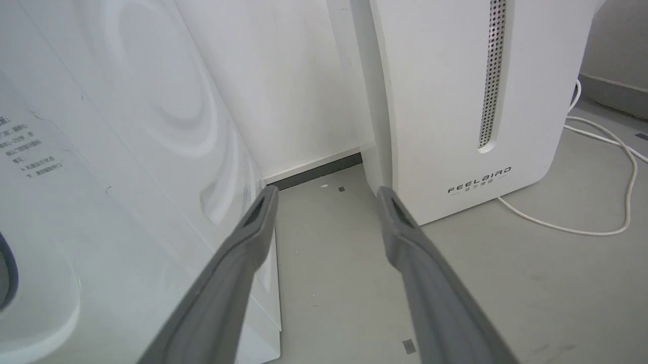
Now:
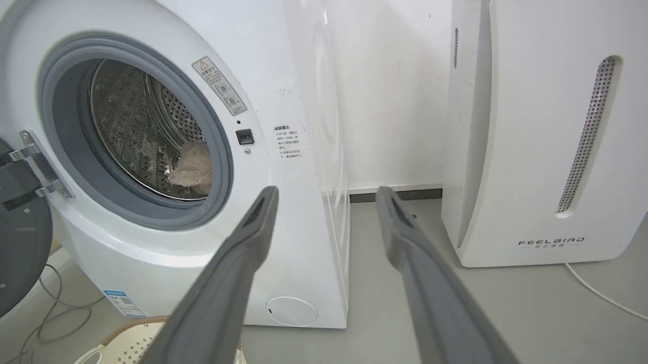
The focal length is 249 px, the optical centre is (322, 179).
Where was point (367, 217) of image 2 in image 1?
[293, 204]
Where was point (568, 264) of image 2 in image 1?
[500, 197]
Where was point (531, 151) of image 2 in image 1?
[437, 81]
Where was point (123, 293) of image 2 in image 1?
out of view
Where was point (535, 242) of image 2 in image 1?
[464, 186]
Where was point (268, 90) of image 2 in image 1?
out of view
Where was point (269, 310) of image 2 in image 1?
out of view
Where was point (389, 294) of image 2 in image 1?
[327, 292]
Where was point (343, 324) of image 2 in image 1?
[275, 355]
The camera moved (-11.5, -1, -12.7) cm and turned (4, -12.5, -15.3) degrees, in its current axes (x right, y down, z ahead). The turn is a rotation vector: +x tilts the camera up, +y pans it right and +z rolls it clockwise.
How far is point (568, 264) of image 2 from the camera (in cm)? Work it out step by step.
Same point in image 1: (500, 197)
Lens distortion: too large to triangulate
Estimated depth: about 59.6 cm
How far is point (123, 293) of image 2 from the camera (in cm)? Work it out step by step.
Same point in image 1: out of view, so can't triangulate
Estimated depth: about 59.1 cm
